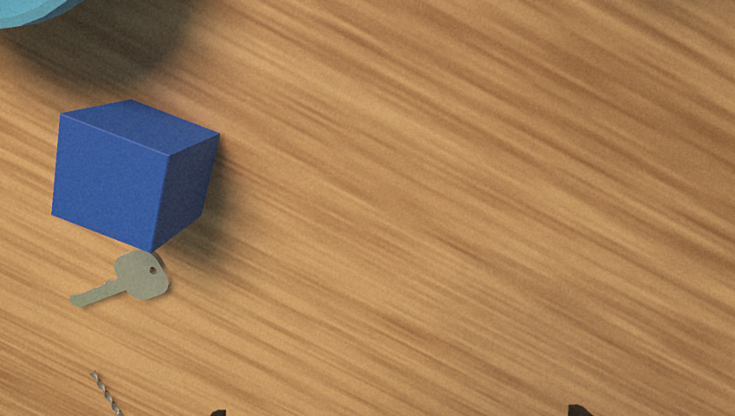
Measured at the fingertips, my distance to the cube is 0.118 m.
The gripper-frame move from the fingertips to pixel (589, 22) is 0.071 m right, 0.104 m up and 0.064 m forward.
In the eye-in-hand camera, the up/down gap between the gripper's aim and pixel (360, 55) is 0.095 m up.
Relative to the jaws, the side-to-side position of the drill bit is 0.145 m left.
When the key and pixel (218, 91) are compared by distance to the fingertips, the closer is pixel (218, 91).
To line the gripper up with pixel (360, 55), it needs to move 0.008 m left.
Along where the gripper points, the separation between its tips and the drill bit is 0.137 m.
